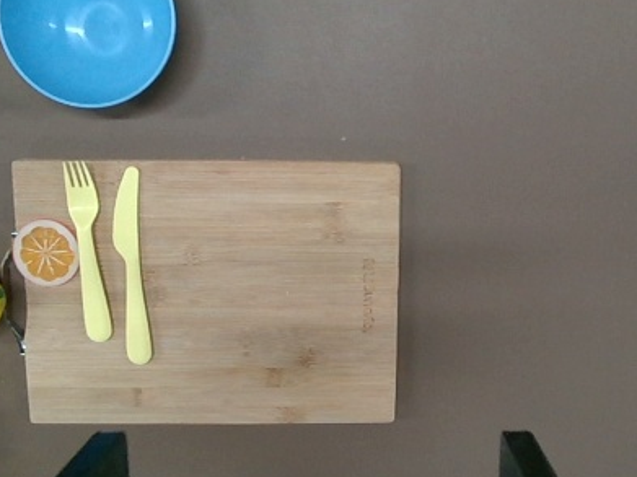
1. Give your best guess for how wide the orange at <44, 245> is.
5.5 centimetres
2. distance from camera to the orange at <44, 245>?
54.0 centimetres
